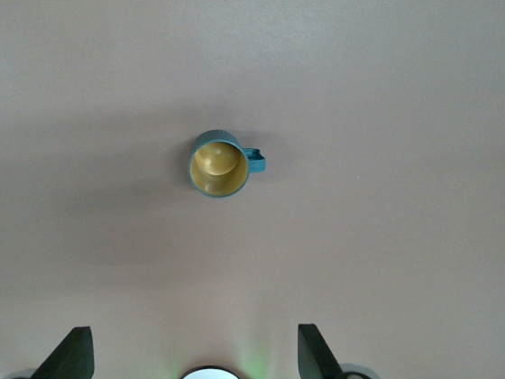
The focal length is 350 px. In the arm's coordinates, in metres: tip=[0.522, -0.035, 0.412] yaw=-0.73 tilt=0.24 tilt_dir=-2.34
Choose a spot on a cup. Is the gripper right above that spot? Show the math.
Cup: pixel (221, 164)
Where the gripper would land: (211, 150)
Gap right in the image ≈ 0.015 m
Gap up in the image ≈ -0.023 m
Image right, in the arm's axes = (cos(yaw), sin(yaw)) = (cos(-0.73), sin(-0.73)) = (0.745, -0.667)
Image up, in the arm's axes = (-sin(yaw), cos(yaw)) = (0.667, 0.745)
Move = gap right * image right + gap up * image up = 0.015 * (0.745, -0.667) + (-0.023) * (0.667, 0.745) = (-0.004, -0.027) m
Goal = tip + move = (0.522, -0.035) + (-0.004, -0.027) = (0.518, -0.062) m
Distance to move = sqrt((-0.004)^2 + (-0.027)^2) = 0.027 m
Lined up (within 0.02 m)? 0.027 >= 0.02, so no
